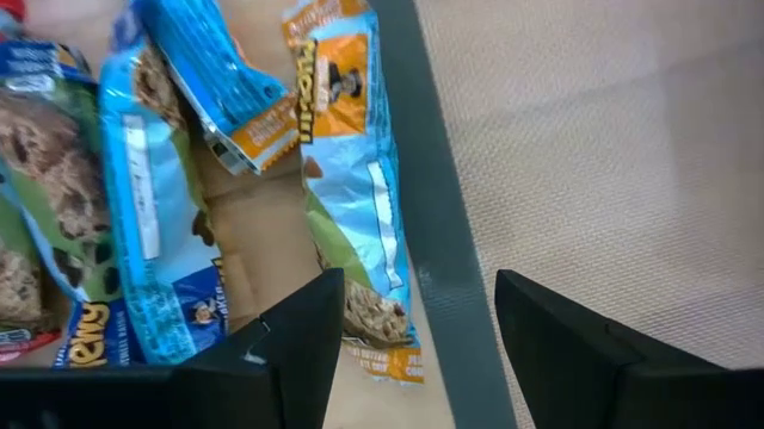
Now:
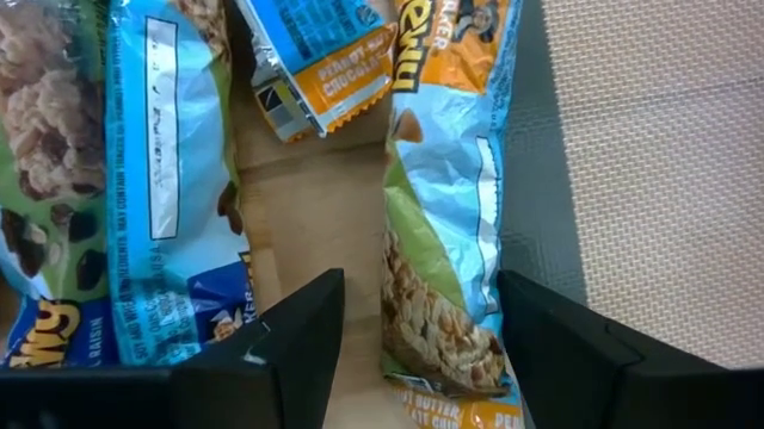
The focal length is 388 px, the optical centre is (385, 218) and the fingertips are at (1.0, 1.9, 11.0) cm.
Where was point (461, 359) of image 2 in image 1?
[374, 322]
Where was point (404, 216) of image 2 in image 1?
[322, 229]
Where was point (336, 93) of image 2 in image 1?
[262, 143]
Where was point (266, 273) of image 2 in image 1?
[235, 271]
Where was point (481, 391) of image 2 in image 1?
[392, 341]
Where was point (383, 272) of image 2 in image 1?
[317, 268]
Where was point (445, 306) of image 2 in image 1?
[358, 288]
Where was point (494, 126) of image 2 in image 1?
[382, 151]
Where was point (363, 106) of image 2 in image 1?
[285, 149]
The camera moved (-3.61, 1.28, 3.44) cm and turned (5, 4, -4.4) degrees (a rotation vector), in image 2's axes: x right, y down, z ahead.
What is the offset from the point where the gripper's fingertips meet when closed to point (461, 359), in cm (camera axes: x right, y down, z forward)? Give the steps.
Same point in image 1: (374, 322)
Lens distortion: small
With the camera's turn undone = (374, 322) rotated by (-5, -4, 4.4) degrees = (337, 358)
Shift in x = 337 - 461 = -124 px
Pixels from centre = 337 - 385 = -48 px
Depth = (focal length × move right - pixels from centre × move ahead) / shift = (388 × (-3.61) - (-48) × 3.44) / (-124) = (-1400.68 - (-165.12)) / (-124) = -1235.56 / (-124) = 10.0 cm
Right of the camera = (x - centre x) × depth / focal length = (461 - 385) × 10.0 / 388 = 2.0 cm
Down from the camera = (y - centre y) × depth / focal length = (359 - 218) × 10.0 / 388 = 3.6 cm
Offset = (right, down, depth) - fingertips = (2.0, 3.6, 10.0) - (1.0, 1.9, 11.0) = (1.0, 1.7, -1.0) cm
Between the fingers? maybe
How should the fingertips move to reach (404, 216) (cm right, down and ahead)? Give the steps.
Same point in image 1: (322, 229)
Lens distortion: small
With the camera's turn undone = (322, 229) rotated by (-5, -4, 4.4) degrees = (291, 257)
Shift in x = 291 - 404 = -113 px
Pixels from centre = 291 - 385 = -94 px
Depth = (focal length × move right - pixels from centre × move ahead) / shift = (388 × (-3.61) - (-94) × 3.44) / (-113) = (-1400.68 - (-323.36)) / (-113) = -1077.32 / (-113) = 9.5 cm
Right of the camera = (x - centre x) × depth / focal length = (404 - 385) × 9.5 / 388 = 0.5 cm
Down from the camera = (y - centre y) × depth / focal length = (216 - 218) × 9.5 / 388 = 0.0 cm
Offset = (right, down, depth) - fingertips = (0.5, 0.0, 9.5) - (1.0, 1.9, 11.0) = (-0.5, -1.9, -1.5) cm
Between the fingers? no
